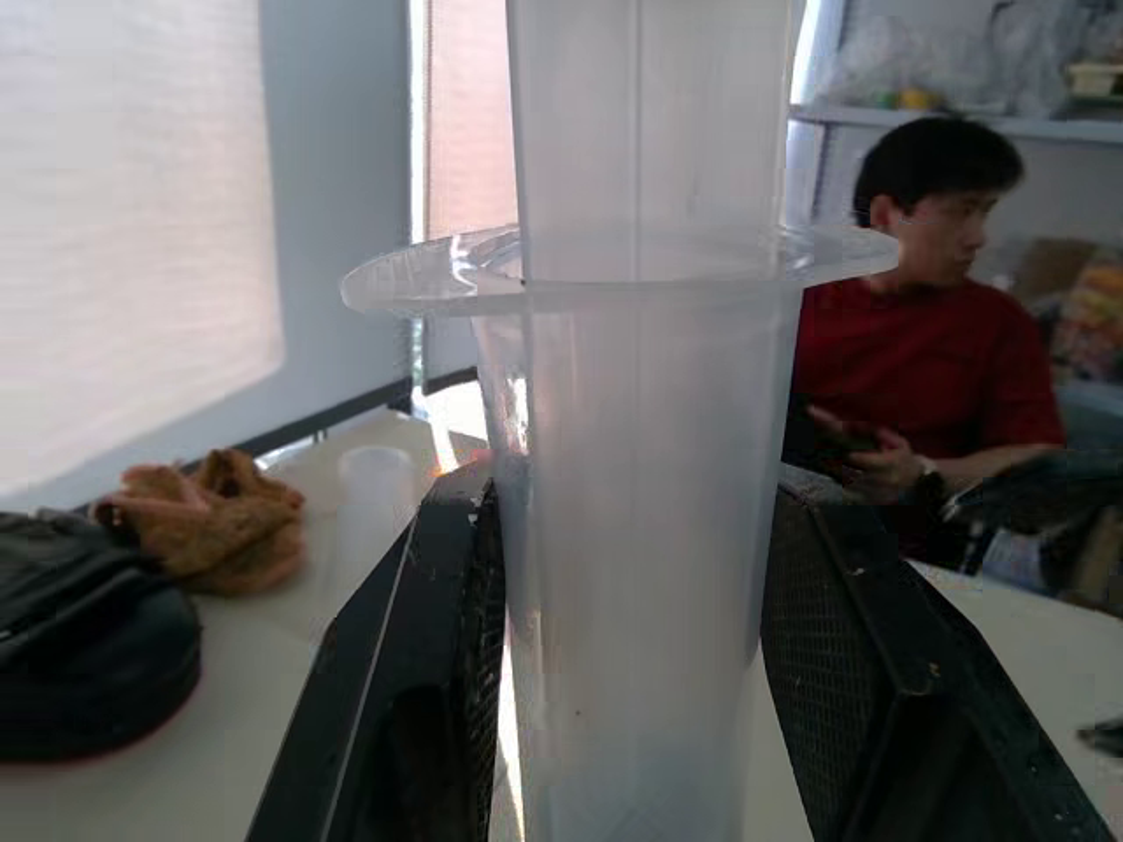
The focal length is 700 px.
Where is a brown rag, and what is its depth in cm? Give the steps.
Pixel: (220, 525)
Opposite edges: (144, 465), (289, 576)
Apparent size = √((289 - 144)² + (576 - 465)²) = 183 px
Physical size ≈ 13.3 cm
Distance = focal length × physical size / apparent size = 700 × 13.3 / 183 = 50.9 cm
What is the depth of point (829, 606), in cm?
6.9
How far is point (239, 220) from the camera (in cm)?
82.1
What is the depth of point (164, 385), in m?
0.789
